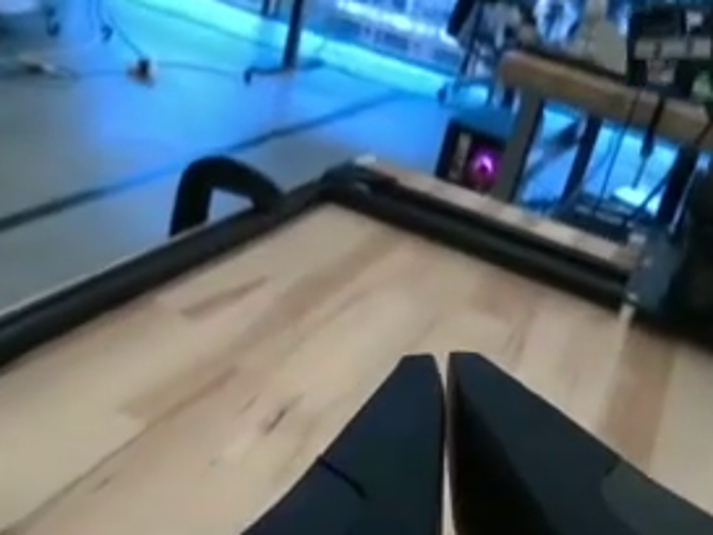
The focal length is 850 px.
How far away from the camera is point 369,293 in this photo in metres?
0.692

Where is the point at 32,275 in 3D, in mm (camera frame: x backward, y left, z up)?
(-2377, 908, -21)

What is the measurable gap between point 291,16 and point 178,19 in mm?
812

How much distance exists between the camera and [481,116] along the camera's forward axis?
9.954 ft

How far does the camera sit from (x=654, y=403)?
632mm

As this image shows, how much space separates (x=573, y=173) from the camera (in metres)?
3.068

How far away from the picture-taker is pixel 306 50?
5149 mm

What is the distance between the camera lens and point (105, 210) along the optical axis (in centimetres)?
287.6

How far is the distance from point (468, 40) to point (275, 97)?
105.6 centimetres

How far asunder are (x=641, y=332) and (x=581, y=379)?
5.20 inches

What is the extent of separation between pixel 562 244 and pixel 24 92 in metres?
3.431

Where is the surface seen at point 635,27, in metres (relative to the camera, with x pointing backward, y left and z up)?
(-0.566, -0.189, 0.163)

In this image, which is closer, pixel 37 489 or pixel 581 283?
pixel 37 489

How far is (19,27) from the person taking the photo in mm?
4224

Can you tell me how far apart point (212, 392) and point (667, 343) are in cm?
42.0

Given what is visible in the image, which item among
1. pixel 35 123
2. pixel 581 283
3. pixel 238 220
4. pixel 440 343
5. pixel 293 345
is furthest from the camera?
pixel 35 123

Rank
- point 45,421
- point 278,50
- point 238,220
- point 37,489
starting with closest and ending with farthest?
point 37,489 → point 45,421 → point 238,220 → point 278,50

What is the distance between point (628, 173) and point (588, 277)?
2.816m

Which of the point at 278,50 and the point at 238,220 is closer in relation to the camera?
the point at 238,220

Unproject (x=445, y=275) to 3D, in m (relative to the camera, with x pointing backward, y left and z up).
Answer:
(-0.761, -0.080, -0.007)

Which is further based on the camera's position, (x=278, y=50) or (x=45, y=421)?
(x=278, y=50)

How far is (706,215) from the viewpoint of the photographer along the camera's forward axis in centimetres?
71.6

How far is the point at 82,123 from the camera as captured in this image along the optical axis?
11.638 feet
